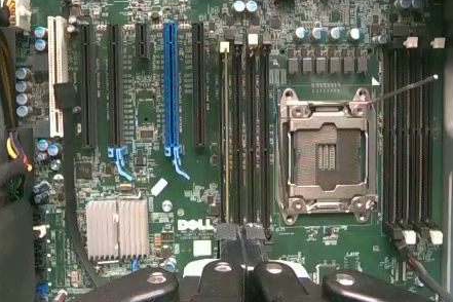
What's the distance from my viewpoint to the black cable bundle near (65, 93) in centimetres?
Around 28.2cm.
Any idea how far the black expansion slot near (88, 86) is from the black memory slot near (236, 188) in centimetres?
Close to 13.2cm.
